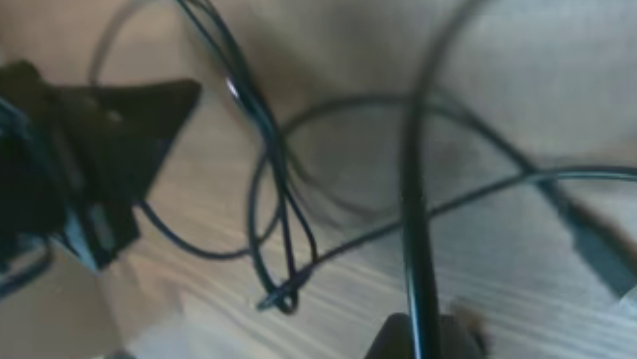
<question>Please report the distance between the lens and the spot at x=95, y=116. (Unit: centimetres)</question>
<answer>32.7cm.</answer>
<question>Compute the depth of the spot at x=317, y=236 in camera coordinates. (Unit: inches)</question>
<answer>14.6in.</answer>
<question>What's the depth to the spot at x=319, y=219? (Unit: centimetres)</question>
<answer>36.0cm.</answer>
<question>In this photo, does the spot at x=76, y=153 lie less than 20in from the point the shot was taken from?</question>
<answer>Yes.</answer>
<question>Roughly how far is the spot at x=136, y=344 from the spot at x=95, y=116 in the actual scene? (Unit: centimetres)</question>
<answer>62.9cm.</answer>
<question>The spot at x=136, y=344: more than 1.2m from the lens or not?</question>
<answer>No.</answer>
